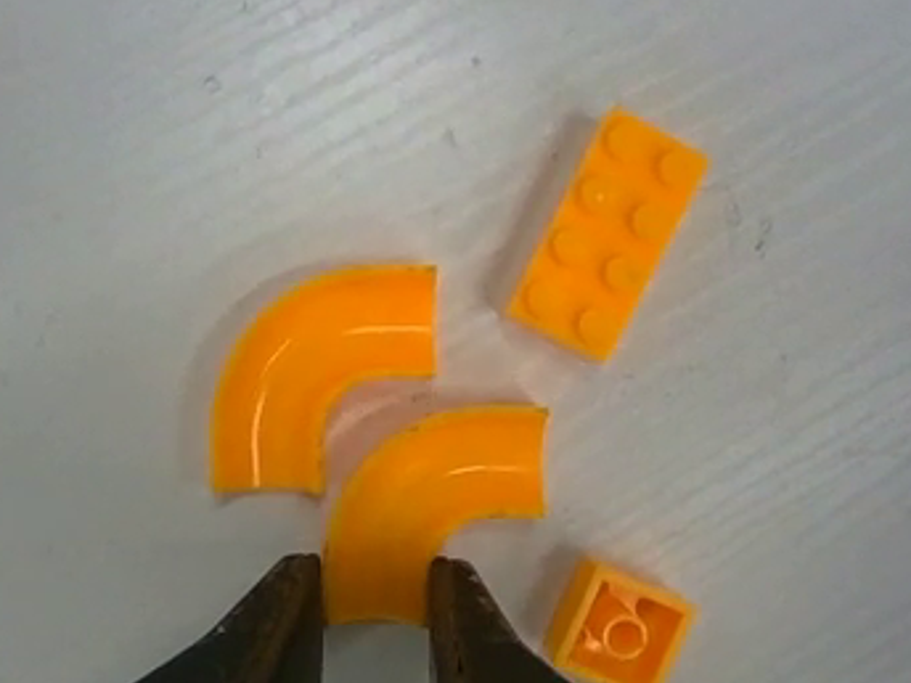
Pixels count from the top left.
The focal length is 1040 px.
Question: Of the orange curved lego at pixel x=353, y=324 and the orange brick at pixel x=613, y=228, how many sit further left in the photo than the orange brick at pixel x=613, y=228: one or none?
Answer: one

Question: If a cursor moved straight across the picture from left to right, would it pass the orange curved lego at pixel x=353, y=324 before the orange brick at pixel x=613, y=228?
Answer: yes

